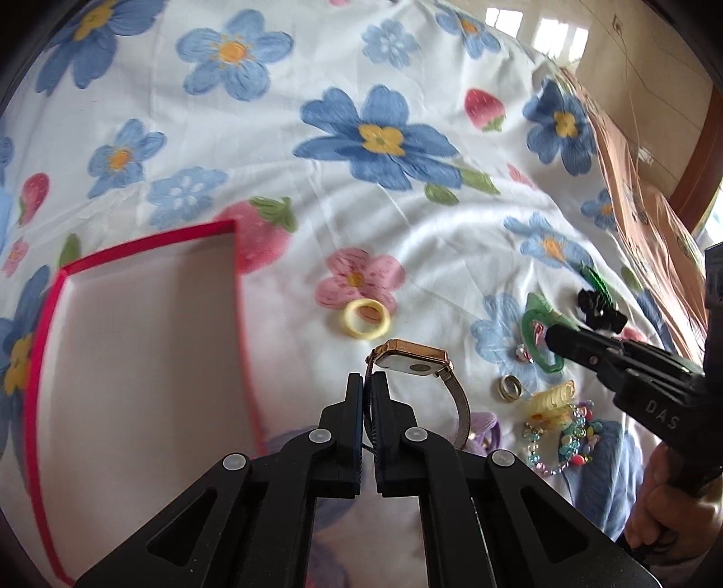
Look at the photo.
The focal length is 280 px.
What is the distance between the camera and point 325,432? It's about 81 mm away.
In three-dimensional space, how far apart are point 236,144 and point 432,304? Somewhere around 356 mm.
Tell me the distance from the viewpoint to point 480,388. Depth: 196 mm.
I'd like to know the distance between point 480,388 and point 540,314. The distance is about 75 mm.
Is point 432,304 less than 99 mm from the camera? True or false? false
Estimate how far from the lens point 540,314 is. The camera is 155 mm from point 540,314.
